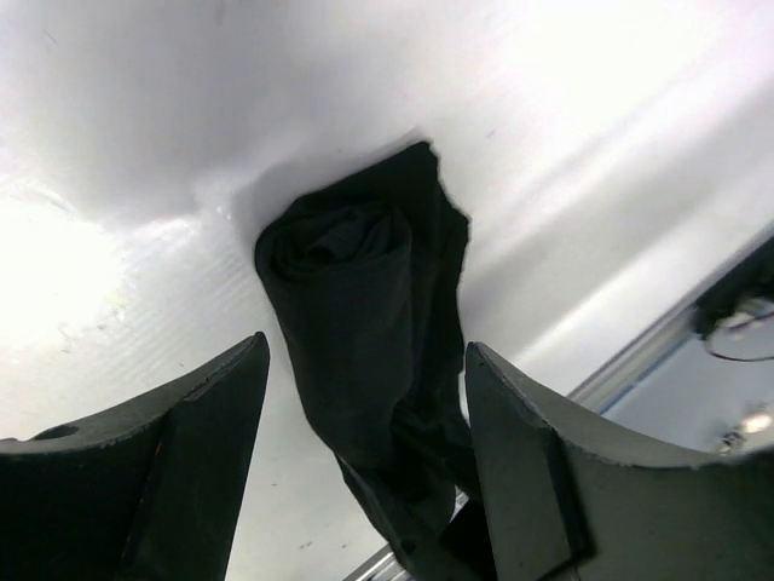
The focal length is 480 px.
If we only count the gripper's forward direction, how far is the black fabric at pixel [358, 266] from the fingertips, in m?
0.050
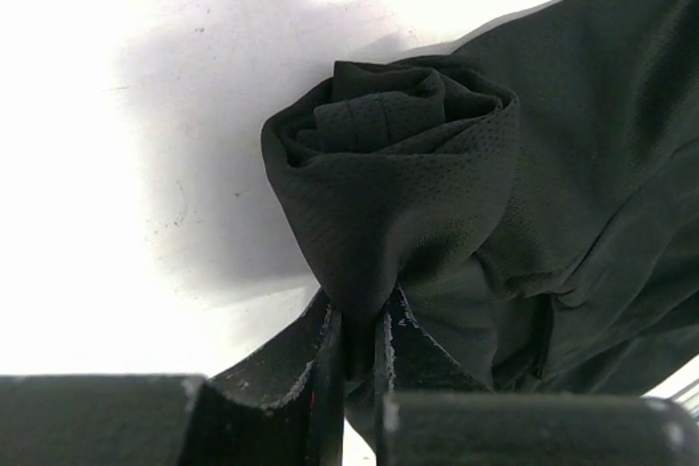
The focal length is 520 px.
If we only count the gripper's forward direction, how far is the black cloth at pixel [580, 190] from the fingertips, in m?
0.040
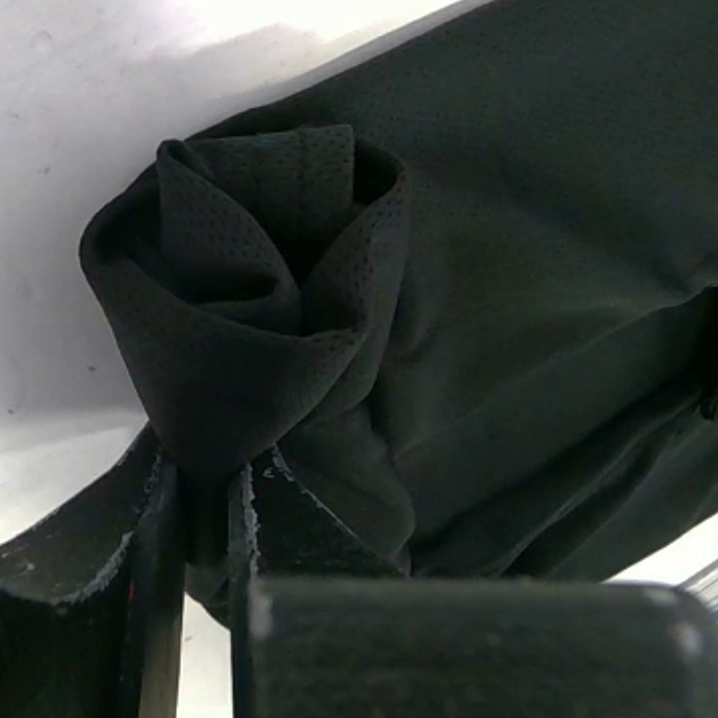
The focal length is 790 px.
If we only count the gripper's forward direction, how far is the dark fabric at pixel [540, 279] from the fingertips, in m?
0.035
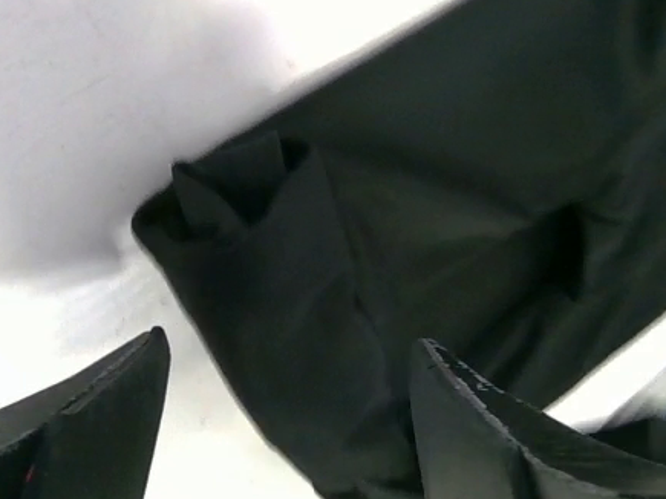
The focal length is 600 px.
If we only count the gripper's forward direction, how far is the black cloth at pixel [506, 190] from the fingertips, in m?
0.089
